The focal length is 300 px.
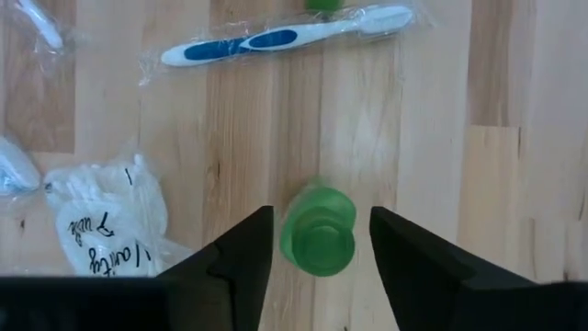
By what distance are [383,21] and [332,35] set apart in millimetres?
34

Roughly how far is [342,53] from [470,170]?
11.9 cm

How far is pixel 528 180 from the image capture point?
8.06 inches

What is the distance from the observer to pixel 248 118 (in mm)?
200

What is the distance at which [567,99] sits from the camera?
7.97 inches

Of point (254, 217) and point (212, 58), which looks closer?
point (254, 217)

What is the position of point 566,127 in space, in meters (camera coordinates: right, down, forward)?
(0.188, -0.027, 0.203)

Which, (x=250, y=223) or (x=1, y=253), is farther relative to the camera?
(x=1, y=253)

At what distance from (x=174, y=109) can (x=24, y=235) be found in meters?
0.133

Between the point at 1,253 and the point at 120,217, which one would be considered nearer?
the point at 120,217

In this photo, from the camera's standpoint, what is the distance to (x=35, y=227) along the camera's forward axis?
0.200 metres

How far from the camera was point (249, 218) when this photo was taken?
3.67 inches

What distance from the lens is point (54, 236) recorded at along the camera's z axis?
200 mm

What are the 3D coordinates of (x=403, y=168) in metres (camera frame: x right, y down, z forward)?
(0.074, 0.001, 0.203)

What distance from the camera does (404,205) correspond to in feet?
0.670

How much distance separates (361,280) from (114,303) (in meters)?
0.195

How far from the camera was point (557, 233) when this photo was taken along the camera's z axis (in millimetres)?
207

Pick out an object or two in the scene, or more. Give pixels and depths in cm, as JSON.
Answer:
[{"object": "wrapped blue toothbrush", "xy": [286, 36], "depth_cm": 18.7}, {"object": "small green bottle", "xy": [319, 233], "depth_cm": 10.6}]
